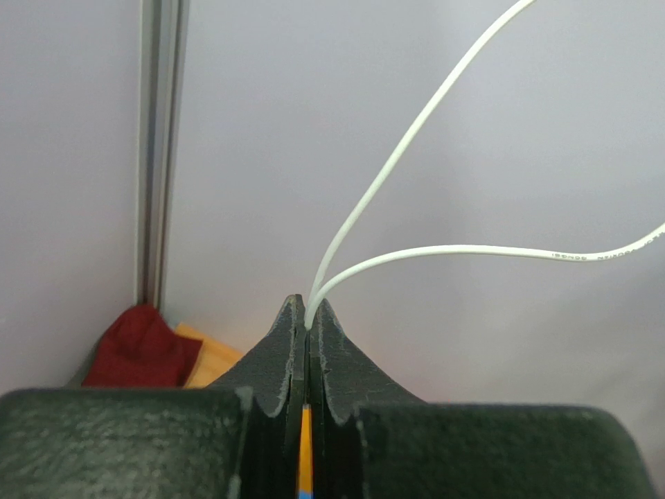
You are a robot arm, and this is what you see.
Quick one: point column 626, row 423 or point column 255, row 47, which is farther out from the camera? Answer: Point column 626, row 423
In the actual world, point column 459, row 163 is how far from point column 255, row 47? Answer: About 21.9 cm
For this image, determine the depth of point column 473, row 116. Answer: About 39.8 cm
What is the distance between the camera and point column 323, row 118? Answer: About 43.8 cm
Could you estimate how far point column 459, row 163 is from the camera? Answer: About 42.4 cm
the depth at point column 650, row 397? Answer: About 50.6 cm
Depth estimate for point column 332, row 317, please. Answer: About 12.3 cm
